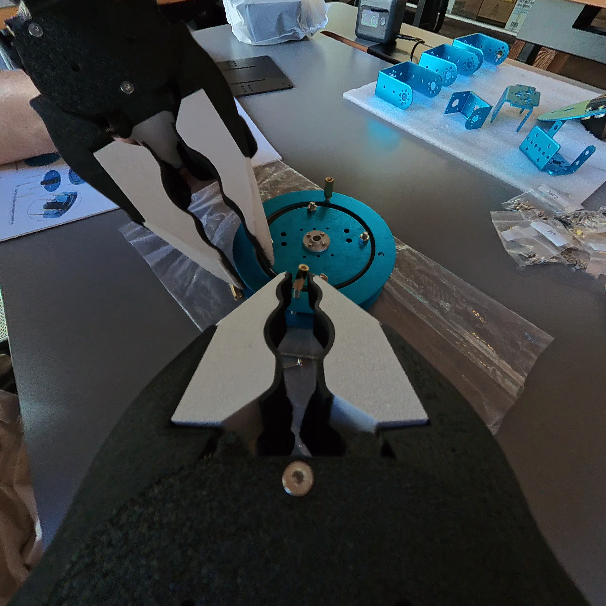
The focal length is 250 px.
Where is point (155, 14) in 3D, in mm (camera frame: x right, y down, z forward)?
(-74, -144, 127)

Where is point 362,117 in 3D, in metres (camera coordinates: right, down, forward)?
(0.079, -0.244, 0.334)

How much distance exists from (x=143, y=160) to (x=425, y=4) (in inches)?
73.89

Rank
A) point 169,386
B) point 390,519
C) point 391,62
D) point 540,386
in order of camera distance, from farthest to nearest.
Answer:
1. point 391,62
2. point 540,386
3. point 169,386
4. point 390,519

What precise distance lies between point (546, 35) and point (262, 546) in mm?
1397

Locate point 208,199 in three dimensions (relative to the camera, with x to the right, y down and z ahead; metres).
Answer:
(-0.094, -0.103, 0.252)

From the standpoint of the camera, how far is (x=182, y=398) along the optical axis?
69 millimetres

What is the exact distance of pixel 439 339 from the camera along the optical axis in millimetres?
177

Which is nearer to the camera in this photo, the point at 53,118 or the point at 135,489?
the point at 135,489

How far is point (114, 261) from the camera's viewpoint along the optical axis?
213 mm

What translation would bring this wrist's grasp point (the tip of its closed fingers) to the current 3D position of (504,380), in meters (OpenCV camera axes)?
(0.130, 0.065, 0.010)

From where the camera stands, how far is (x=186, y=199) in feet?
0.572

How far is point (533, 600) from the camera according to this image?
0.037 metres

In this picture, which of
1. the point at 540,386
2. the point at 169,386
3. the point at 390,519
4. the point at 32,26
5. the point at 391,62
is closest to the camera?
the point at 390,519

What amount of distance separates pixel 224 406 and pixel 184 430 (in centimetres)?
1.0

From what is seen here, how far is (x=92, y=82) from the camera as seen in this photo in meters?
0.125

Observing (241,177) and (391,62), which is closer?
(241,177)

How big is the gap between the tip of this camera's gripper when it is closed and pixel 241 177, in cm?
6.7

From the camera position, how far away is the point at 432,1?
4.281ft

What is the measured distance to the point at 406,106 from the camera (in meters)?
0.330

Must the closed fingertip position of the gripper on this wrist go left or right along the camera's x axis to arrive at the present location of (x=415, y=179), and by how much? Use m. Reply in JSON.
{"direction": "right", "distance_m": 0.119}

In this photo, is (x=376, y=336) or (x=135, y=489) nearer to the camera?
(x=135, y=489)

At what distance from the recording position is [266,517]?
4.5 centimetres

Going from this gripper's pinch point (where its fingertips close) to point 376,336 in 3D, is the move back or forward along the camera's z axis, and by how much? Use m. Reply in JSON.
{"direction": "back", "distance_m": 0.062}

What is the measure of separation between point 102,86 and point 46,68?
0.077 feet

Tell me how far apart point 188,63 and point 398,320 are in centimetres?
19.7

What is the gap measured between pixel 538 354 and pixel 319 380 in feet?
0.596
